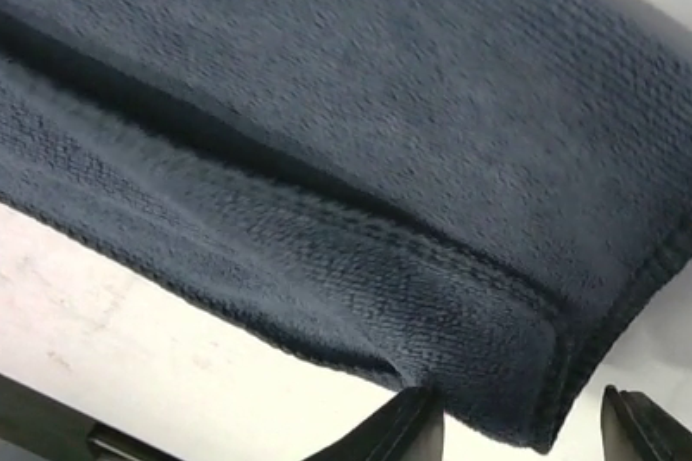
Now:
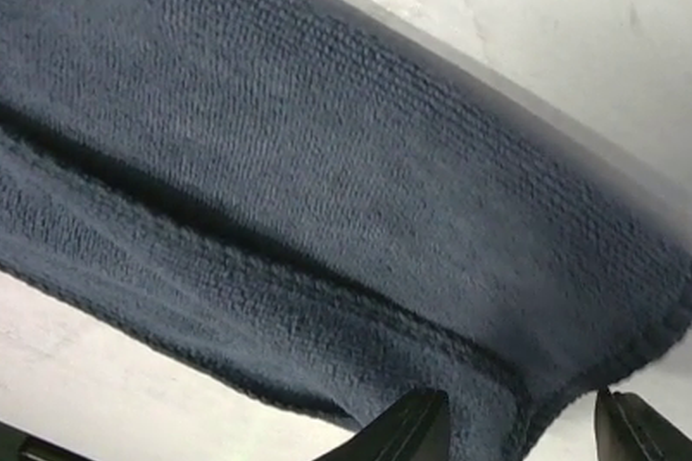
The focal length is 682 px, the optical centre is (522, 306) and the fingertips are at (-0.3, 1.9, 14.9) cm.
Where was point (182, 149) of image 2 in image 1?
[186, 40]
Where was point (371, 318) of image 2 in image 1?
[391, 242]
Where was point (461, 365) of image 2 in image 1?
[494, 293]
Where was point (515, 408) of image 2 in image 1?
[554, 341]
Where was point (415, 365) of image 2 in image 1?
[443, 294]
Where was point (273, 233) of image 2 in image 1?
[285, 140]
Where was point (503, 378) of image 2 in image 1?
[540, 307]
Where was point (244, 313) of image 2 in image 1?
[252, 241]
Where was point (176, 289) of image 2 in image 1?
[190, 221]
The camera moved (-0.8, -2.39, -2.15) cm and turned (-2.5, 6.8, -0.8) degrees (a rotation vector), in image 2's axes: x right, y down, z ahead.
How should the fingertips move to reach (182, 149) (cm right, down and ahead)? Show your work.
Match in image 1: (186, 40)
Lens distortion: small
Corrected for the turn = (186, 40) rotated by (2.5, -6.8, 0.8) degrees = (75, -21)
Shift in y = -21 − 149 = -170 px
Pixels from centre = -21 − 306 = -327 px
Depth = (focal length × move down − pixels from centre × move ahead) ÷ shift = (682 × (-2.39) − (-327) × (-2.15)) ÷ (-170) = (-1629.98 − 703.05) ÷ (-170) = -2333.03 ÷ (-170) = 13.7 cm
Right of the camera = (x − centre x) × depth ÷ focal length = (182 − 522) × 13.7 ÷ 682 = -6.8 cm
Down from the camera = (y − centre y) × depth ÷ focal length = (149 − 306) × 13.7 ÷ 682 = -3.2 cm
From the fingertips = (right, down, depth) − fingertips = (-6.8, -3.2, 13.7) − (-0.3, 1.9, 14.9) = (-6.5, -5.1, -1.2) cm
Between the fingers? no
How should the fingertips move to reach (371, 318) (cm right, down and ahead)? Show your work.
Match in image 1: (391, 242)
Lens distortion: small
Corrected for the turn = (391, 242) rotated by (2.5, -6.8, 0.8) degrees = (305, 207)
Shift in y = 207 − 318 = -111 px
Pixels from centre = 207 − 306 = -99 px
Depth = (focal length × move down − pixels from centre × move ahead) ÷ shift = (682 × (-2.39) − (-99) × (-2.15)) ÷ (-111) = (-1629.98 − 212.85) ÷ (-111) = -1842.83 ÷ (-111) = 16.6 cm
Right of the camera = (x − centre x) × depth ÷ focal length = (371 − 522) × 16.6 ÷ 682 = -3.7 cm
Down from the camera = (y − centre y) × depth ÷ focal length = (318 − 306) × 16.6 ÷ 682 = 0.3 cm
From the fingertips = (right, down, depth) − fingertips = (-3.7, 0.3, 16.6) − (-0.3, 1.9, 14.9) = (-3.4, -1.6, 1.7) cm
Between the fingers? no
